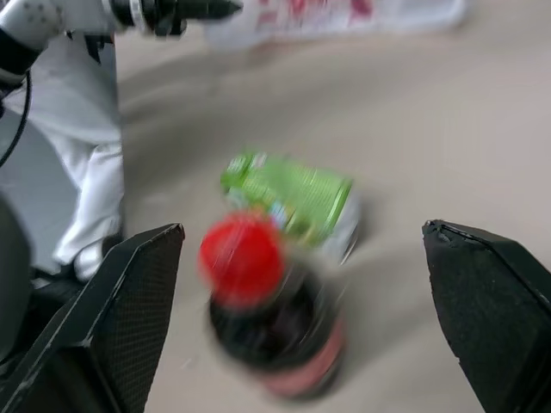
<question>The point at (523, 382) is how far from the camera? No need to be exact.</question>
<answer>61 mm</answer>
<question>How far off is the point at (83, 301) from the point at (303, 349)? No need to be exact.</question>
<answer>101 mm</answer>
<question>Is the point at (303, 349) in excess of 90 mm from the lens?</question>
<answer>yep</answer>
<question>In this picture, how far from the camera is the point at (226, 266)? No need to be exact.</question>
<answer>112 mm</answer>
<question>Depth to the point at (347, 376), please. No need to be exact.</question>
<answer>187 mm</answer>
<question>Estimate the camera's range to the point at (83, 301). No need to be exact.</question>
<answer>62 mm</answer>
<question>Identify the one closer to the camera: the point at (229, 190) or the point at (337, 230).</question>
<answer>the point at (337, 230)</answer>
